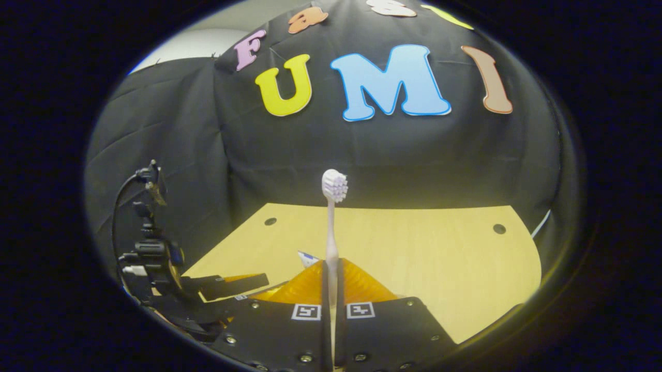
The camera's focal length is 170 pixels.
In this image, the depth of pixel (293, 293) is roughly 8.5 cm.
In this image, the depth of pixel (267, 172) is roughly 79.4 cm.
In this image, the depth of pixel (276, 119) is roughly 61.2 cm.
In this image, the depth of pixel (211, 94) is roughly 67.3 cm.
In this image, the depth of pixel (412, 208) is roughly 55.4 cm.
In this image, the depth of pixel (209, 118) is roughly 72.6 cm.
